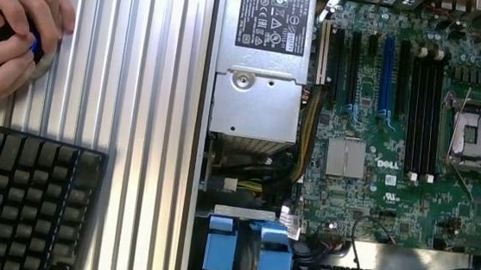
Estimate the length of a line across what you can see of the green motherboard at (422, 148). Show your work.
Actual size ≈ 28.4 cm
Edge pixels: (410, 247), (440, 14)
Apparent size = √((440 - 410)² + (247 - 14)²) = 235 px
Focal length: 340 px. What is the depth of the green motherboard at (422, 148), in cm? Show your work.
Depth = focal length × actual size / apparent size = 340 × 28.4 / 235 = 41.1 cm
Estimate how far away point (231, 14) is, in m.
0.24
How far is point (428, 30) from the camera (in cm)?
41.1
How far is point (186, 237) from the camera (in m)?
0.23
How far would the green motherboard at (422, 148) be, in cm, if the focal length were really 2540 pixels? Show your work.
Depth = focal length × actual size / apparent size = 2540 × 28.4 / 235 = 307.0 cm
